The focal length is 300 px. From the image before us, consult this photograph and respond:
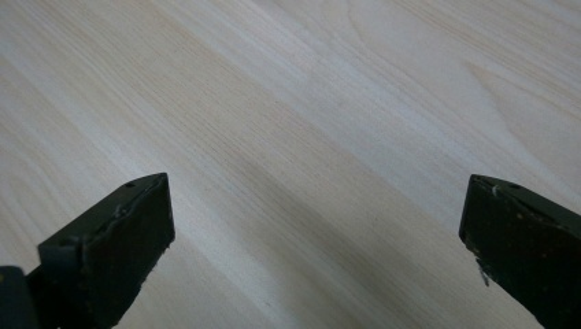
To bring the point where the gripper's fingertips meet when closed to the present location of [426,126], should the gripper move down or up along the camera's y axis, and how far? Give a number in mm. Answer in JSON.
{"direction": "up", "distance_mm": 24}

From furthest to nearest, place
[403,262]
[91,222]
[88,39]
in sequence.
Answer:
[88,39] → [403,262] → [91,222]

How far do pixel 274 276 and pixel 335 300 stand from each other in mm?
29

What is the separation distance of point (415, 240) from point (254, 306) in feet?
0.256

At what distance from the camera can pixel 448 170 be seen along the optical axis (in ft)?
0.443

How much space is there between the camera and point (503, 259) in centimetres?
7.4

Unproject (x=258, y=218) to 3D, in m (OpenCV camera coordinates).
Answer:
(-0.015, 0.026, 0.142)

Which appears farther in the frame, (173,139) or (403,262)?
(173,139)

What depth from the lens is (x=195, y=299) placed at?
0.452 feet

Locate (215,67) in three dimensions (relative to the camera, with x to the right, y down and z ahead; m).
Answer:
(-0.040, -0.052, 0.160)

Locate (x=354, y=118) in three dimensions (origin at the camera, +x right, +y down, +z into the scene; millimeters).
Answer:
(31, -22, 145)

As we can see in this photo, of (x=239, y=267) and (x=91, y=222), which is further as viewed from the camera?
(x=239, y=267)

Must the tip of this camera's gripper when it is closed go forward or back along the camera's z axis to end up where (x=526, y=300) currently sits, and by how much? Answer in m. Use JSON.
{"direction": "back", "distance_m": 0.044}

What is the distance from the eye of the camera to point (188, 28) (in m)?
0.167

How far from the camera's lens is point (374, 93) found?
14.6cm

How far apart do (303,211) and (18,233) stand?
151 mm

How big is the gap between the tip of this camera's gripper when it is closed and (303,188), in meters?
0.030

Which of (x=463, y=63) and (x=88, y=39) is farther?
(x=88, y=39)

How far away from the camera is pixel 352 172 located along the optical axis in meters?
0.140

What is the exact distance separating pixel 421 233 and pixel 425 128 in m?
0.049

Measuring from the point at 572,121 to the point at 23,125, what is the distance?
11.04 inches

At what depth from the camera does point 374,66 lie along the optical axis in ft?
0.489

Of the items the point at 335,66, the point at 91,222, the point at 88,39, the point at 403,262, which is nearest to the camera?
the point at 91,222

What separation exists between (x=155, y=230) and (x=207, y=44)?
118 mm

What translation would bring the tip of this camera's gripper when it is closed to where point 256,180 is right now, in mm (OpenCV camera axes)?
(-25, 1, 33)

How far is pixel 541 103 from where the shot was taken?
136 millimetres

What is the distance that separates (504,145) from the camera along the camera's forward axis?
0.134 metres
